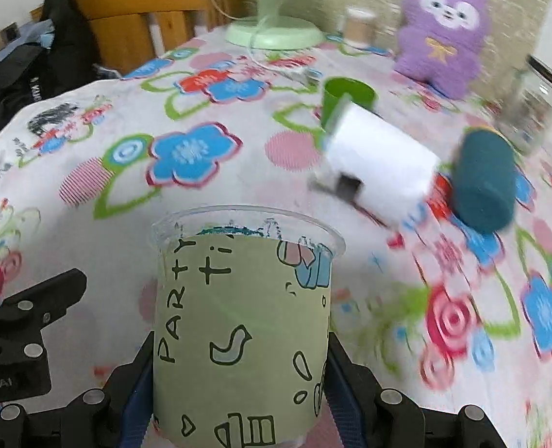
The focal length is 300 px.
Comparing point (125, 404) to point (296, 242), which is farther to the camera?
point (296, 242)

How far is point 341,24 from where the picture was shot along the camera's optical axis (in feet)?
1.544

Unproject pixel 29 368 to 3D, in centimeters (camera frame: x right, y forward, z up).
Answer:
(-7.9, 6.3, -4.5)

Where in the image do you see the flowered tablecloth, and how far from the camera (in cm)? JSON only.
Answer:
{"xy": [195, 160], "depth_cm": 25.9}

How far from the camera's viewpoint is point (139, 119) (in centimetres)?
30.1

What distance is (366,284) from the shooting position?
0.641 ft

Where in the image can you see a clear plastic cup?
(242,334)

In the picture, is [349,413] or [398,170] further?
[398,170]

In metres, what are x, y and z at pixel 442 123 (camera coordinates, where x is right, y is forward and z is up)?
(0.216, 0.330, 0.135)

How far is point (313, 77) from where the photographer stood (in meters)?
0.341

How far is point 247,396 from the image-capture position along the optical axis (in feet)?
0.240

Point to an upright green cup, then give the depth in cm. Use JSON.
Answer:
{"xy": [346, 97], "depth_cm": 20.7}

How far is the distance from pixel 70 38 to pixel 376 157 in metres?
0.945

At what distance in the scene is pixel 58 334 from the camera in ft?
0.517

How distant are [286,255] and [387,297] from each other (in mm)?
130

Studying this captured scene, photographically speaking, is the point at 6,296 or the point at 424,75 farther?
the point at 424,75

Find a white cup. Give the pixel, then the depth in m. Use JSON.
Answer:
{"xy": [380, 165], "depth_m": 0.185}

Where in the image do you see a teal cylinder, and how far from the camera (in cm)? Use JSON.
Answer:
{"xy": [484, 184], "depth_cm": 20.0}

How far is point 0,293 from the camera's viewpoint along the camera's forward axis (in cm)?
16.9

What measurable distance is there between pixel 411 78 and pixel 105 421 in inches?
20.51

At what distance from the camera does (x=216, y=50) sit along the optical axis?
41.8 cm

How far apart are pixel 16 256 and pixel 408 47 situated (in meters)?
0.559
